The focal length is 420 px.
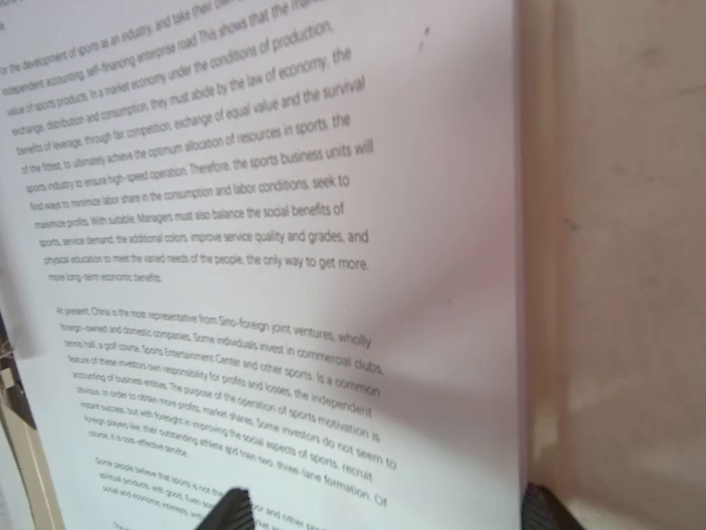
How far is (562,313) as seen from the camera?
0.292 feet

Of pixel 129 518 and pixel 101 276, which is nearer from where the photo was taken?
pixel 101 276

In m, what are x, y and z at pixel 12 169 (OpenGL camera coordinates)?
(-0.129, 0.034, -0.173)

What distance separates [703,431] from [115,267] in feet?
0.57

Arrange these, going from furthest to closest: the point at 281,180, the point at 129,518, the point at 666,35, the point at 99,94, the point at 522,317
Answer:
1. the point at 129,518
2. the point at 99,94
3. the point at 281,180
4. the point at 522,317
5. the point at 666,35

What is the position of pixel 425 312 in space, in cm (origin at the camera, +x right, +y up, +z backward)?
(1.8, -1.1, -10.4)

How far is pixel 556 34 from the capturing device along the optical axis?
0.08 m

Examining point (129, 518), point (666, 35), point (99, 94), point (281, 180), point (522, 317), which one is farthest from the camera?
point (129, 518)

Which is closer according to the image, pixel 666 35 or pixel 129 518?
pixel 666 35

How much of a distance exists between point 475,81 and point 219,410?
125 millimetres

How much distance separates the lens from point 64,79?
0.486ft

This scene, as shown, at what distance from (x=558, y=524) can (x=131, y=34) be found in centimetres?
15.8

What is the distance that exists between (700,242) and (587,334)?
0.03 m

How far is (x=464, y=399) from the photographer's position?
10.4cm

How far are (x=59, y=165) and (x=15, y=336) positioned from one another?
3.46 inches

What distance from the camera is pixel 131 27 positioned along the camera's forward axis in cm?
12.8

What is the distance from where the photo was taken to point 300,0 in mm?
100

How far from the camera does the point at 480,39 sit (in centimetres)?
8.5

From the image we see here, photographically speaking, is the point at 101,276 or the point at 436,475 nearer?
the point at 436,475

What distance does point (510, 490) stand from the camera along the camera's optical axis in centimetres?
10.4

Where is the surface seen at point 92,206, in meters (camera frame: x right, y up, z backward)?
(-0.090, 0.019, -0.155)

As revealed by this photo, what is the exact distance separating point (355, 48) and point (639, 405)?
0.10 metres

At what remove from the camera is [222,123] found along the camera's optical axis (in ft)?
0.39
